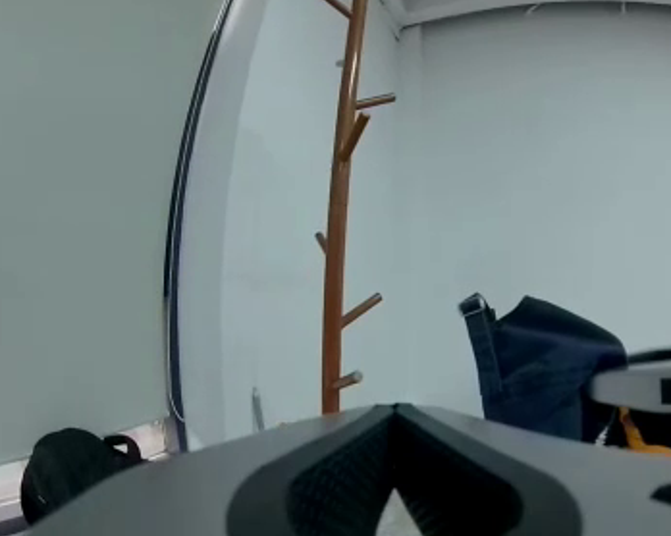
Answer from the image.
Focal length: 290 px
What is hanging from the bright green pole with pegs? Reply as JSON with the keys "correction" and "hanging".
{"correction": "the pole with pegs is brown, not green", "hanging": "nothing on the pegs in view"}

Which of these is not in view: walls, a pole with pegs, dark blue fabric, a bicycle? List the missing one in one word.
Bicycle

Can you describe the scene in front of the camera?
The view looks across a room with pale walls, where a brown pole with short pegs stands near a corner. A dark blue fabric item is on the right and a black item sits at the lower left. Part of the gripper fills the bottom edge of the picture.

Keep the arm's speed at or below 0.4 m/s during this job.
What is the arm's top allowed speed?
0.4 m/s

Tell me how far into the scene the rack seen at x=340, y=199 sits, measured from the camera. (Unit: centimeters) Reply in plain English.
Looks like 45.1 centimetres.

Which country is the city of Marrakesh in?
Marrakesh is in Morocco.

